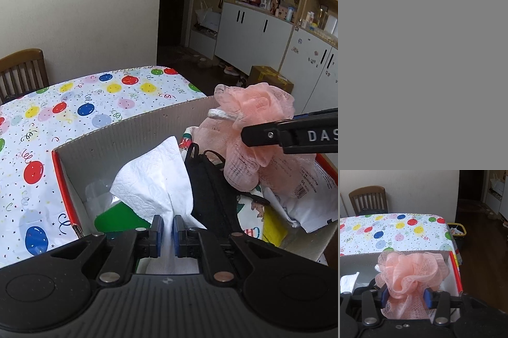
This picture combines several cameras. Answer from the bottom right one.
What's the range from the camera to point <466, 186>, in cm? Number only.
233.0

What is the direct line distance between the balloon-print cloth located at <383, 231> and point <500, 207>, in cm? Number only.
239.1

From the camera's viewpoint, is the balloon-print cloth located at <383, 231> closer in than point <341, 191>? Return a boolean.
True

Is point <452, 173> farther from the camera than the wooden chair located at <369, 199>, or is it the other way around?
wooden chair located at <369, 199>

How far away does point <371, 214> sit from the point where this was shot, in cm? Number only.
104.8

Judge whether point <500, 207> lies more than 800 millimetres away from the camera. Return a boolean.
True

